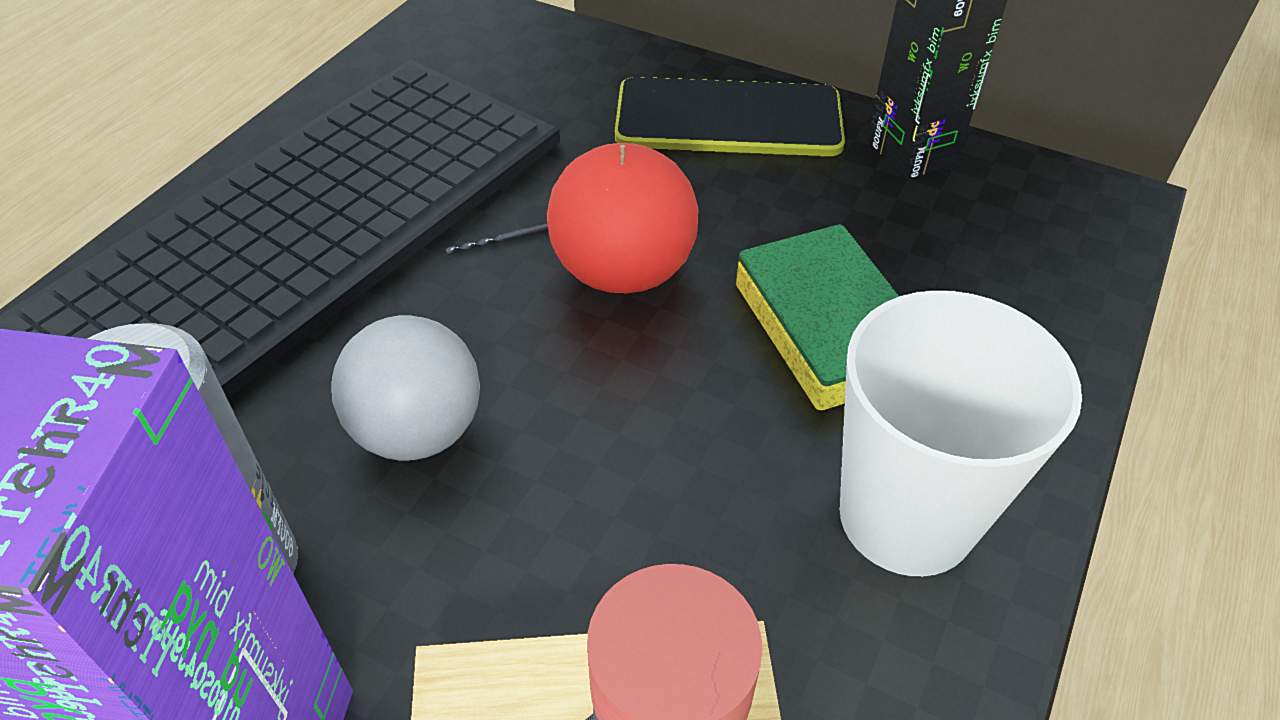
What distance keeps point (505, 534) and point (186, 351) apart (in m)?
0.165

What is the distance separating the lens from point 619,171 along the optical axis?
503mm

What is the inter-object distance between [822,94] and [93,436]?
0.535 m

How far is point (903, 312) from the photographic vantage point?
41.0 centimetres

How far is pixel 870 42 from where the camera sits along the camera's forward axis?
883 millimetres

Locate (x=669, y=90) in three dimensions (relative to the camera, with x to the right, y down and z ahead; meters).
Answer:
(0.020, -0.179, 0.664)

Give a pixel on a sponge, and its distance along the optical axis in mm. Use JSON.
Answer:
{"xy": [813, 303], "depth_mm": 511}

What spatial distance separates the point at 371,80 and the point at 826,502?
1.420ft

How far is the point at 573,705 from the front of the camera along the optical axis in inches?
14.03

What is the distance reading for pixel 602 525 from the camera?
0.454 meters

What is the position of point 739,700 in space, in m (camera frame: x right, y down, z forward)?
(0.016, 0.056, 0.165)

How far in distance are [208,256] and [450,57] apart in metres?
0.245

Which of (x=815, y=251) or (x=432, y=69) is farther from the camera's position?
(x=432, y=69)

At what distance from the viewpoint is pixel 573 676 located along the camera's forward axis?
1.192ft

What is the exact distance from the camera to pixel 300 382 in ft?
1.666

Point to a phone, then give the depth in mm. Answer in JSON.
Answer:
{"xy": [730, 116], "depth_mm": 645}

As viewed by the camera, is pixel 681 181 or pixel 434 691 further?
pixel 681 181

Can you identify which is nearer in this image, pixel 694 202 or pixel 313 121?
pixel 694 202

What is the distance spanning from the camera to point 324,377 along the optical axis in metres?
0.510
